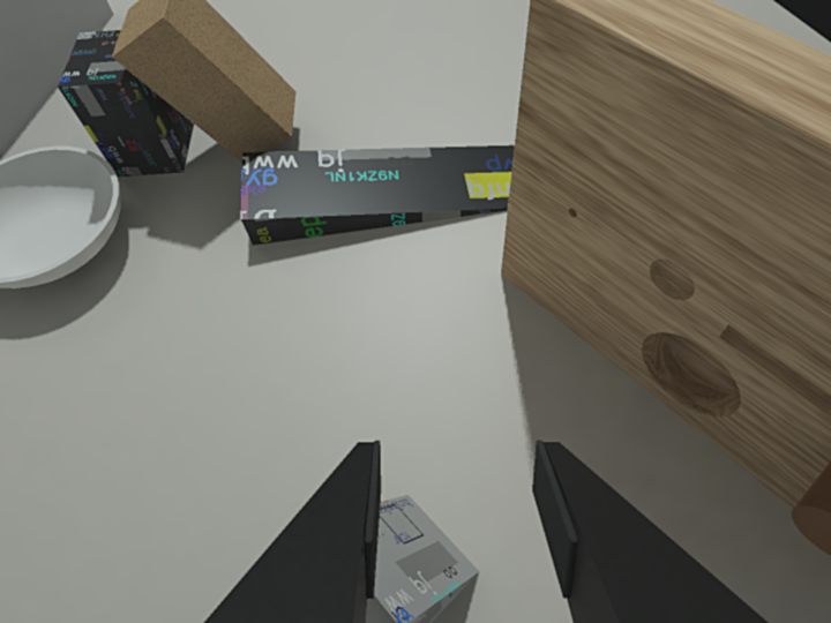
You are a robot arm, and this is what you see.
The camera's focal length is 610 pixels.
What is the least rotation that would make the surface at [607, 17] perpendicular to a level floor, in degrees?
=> around 90°
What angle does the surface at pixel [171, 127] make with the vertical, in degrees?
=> around 0°
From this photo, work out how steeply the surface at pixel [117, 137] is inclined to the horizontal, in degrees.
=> around 90°
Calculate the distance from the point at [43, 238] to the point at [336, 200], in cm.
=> around 17.4 centimetres
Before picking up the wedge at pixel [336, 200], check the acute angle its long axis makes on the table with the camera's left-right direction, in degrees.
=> around 7°
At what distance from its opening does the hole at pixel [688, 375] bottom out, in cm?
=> around 1.7 centimetres
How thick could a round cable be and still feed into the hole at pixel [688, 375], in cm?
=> around 4.5 centimetres
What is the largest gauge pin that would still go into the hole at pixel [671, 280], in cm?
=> around 1.9 centimetres
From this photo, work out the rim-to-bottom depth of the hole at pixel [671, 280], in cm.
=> around 0.5 centimetres
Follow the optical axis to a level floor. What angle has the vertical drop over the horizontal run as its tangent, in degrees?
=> around 58°
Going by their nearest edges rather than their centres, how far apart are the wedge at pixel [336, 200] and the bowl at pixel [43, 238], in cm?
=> around 6.7 centimetres
